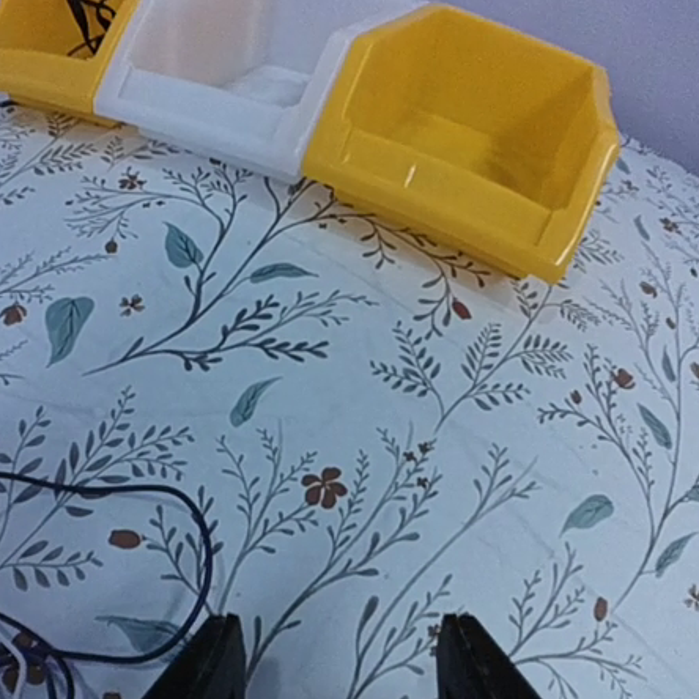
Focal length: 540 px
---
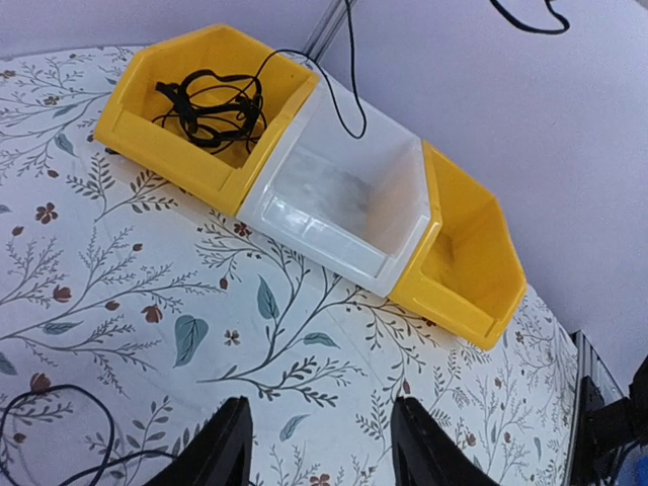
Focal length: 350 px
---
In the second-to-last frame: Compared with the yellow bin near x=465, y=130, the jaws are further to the left in the image.
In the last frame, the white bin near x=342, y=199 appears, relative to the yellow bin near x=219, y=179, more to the right.
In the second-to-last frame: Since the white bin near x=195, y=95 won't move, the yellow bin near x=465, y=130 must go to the left in the image to meet it.
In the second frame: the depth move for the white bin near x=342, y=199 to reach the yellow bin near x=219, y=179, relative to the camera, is closer
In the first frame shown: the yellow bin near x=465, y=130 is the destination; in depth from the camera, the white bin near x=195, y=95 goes farther
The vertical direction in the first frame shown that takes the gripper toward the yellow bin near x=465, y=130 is up.
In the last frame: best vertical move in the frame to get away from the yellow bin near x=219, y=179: down
